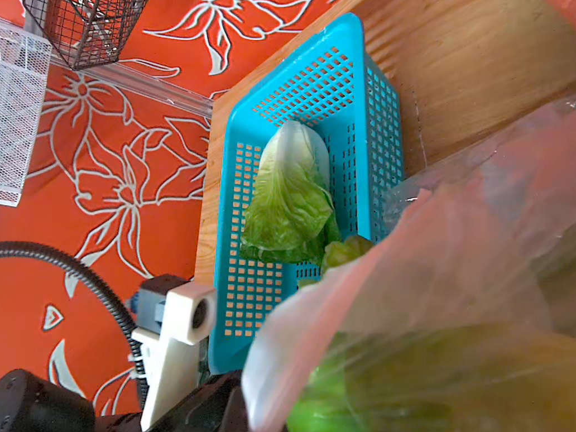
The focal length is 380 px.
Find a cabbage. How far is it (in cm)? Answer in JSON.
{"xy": [290, 220], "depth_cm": 43.1}
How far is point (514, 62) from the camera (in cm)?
33.1
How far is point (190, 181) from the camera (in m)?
0.910
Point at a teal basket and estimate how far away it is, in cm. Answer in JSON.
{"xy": [327, 90], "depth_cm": 46.7}
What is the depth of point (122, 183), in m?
0.823
